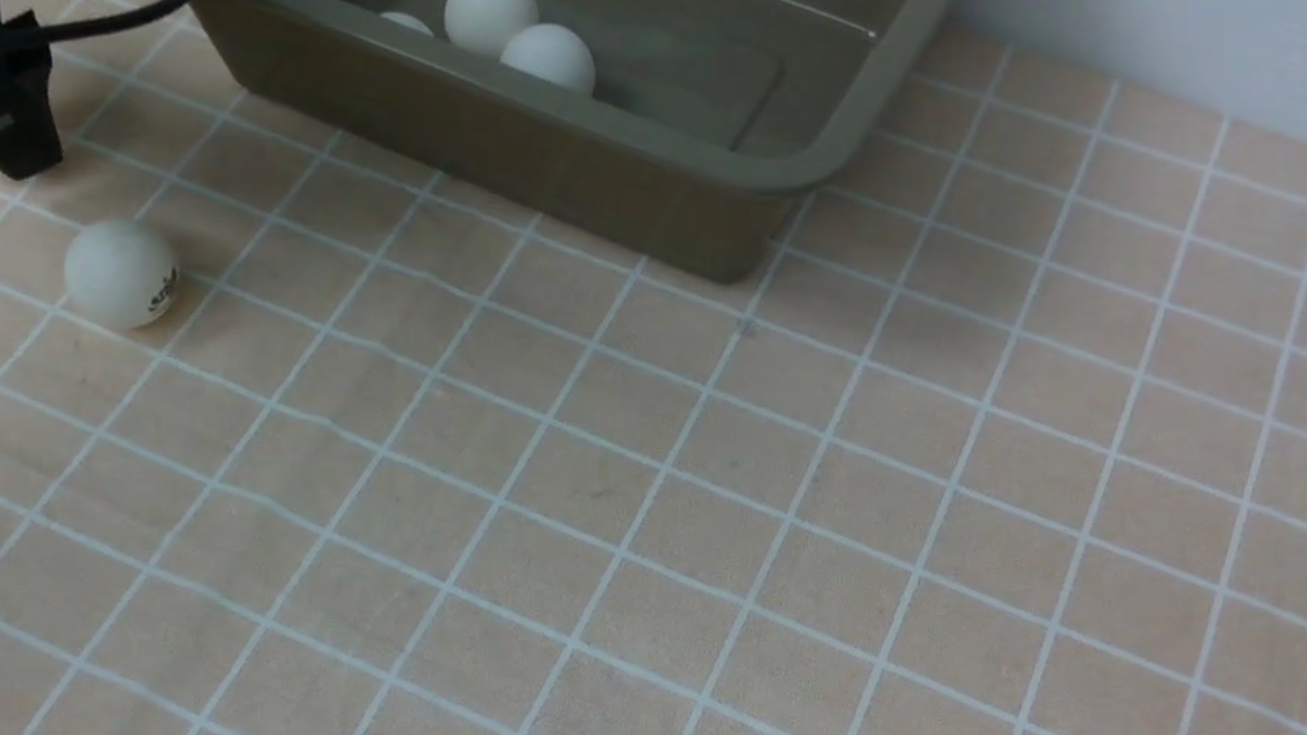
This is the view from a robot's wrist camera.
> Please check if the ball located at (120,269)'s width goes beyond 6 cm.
No.
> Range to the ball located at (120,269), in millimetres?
~516 mm.
